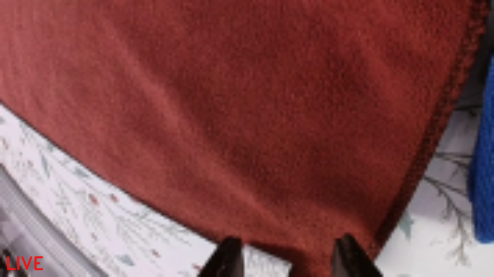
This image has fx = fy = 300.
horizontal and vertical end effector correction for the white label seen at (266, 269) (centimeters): 1 to the left, 3 down
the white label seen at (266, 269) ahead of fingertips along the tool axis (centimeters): 1
